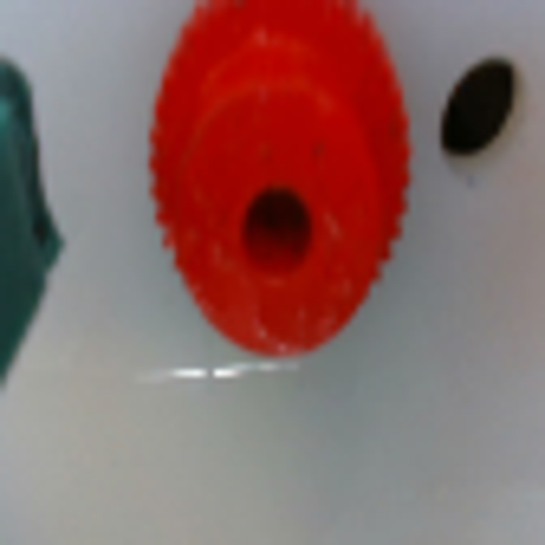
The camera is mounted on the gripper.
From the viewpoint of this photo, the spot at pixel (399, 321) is 0.271 m away.
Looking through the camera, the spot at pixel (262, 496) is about 0.314 m away.
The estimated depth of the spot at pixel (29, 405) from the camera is 0.311 m.
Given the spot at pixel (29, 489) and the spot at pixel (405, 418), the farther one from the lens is the spot at pixel (29, 489).
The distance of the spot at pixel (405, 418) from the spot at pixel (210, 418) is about 0.119 m.
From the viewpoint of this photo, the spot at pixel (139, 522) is 0.328 m away.
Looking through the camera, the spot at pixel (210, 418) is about 0.297 m away.
